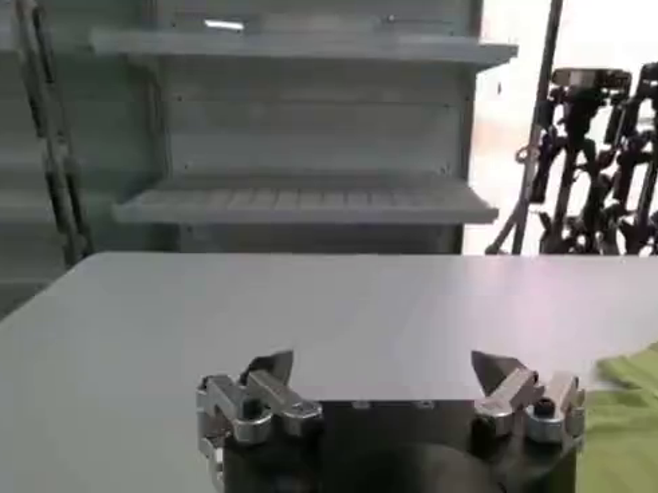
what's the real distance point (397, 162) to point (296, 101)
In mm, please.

Close to 352 millimeters.

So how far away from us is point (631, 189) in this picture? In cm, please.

Estimated at 117.4 centimeters.

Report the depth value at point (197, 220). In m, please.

1.058 meters.

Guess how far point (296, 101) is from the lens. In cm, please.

Approximately 130.8 centimeters.

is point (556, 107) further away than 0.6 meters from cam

Yes.

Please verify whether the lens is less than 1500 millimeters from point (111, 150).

Yes.

